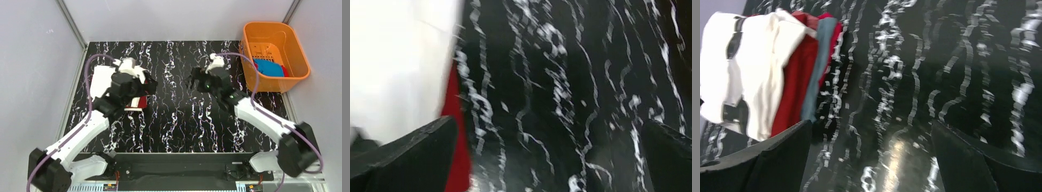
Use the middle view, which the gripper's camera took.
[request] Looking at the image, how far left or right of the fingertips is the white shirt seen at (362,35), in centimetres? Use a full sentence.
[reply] Compared with the fingertips, the white shirt seen at (362,35) sits off to the side by 12.2 centimetres to the left.
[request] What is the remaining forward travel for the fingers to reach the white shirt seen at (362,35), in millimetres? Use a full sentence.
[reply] The forward distance from the fingertips along the gripper's pointing direction to the white shirt seen at (362,35) is 78 millimetres.
